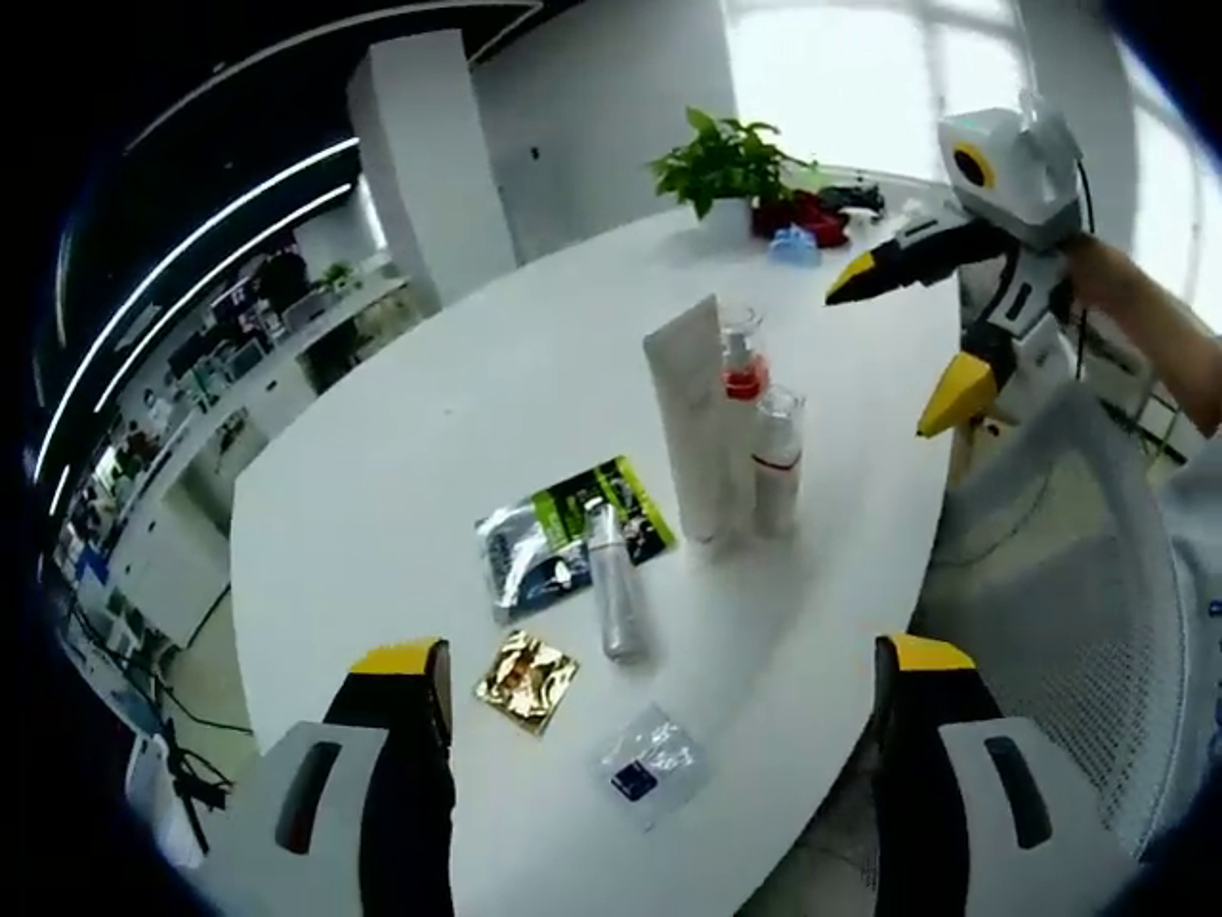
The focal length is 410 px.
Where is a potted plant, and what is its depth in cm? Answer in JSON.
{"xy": [728, 172], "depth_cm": 72.3}
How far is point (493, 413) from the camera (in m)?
0.501
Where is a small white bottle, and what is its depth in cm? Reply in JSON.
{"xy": [778, 411], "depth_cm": 22.6}
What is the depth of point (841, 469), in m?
0.339
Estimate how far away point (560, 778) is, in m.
0.198
